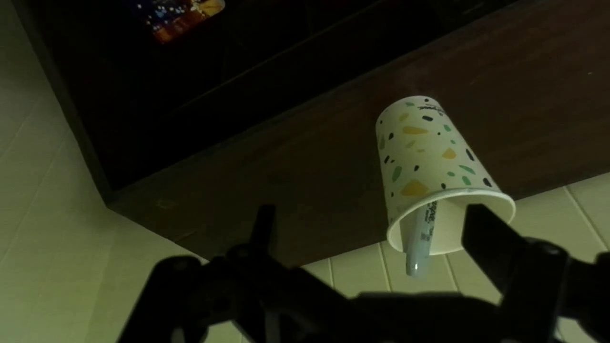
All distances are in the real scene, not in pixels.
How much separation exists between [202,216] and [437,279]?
335mm

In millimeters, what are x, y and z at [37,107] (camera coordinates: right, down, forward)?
(-615, -151, 797)

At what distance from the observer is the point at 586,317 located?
11.5cm

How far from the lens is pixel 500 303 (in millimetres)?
80

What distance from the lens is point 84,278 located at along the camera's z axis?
781 millimetres

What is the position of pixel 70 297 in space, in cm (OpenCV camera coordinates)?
(-50.2, 26.3, 74.2)

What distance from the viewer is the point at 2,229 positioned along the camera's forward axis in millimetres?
664

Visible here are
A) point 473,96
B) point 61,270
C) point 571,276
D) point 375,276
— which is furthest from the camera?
point 61,270

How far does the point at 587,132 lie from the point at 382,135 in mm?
227

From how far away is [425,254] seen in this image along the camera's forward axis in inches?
10.78

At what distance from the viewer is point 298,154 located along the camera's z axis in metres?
0.34

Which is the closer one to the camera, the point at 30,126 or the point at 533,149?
the point at 533,149

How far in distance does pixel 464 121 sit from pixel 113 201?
36.0cm

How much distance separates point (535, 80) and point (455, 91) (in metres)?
0.07

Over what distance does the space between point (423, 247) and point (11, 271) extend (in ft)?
2.50

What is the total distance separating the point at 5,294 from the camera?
2.082ft

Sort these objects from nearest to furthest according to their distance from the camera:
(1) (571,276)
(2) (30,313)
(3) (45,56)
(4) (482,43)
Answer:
(1) (571,276)
(4) (482,43)
(3) (45,56)
(2) (30,313)

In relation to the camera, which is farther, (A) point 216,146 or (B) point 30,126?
(B) point 30,126

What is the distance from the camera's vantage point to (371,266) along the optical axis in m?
0.54

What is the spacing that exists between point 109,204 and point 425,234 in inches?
12.34

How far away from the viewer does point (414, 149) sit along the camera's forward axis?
0.827ft

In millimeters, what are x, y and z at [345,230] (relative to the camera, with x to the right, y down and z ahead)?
(52, 78, 483)

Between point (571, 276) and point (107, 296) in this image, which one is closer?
point (571, 276)
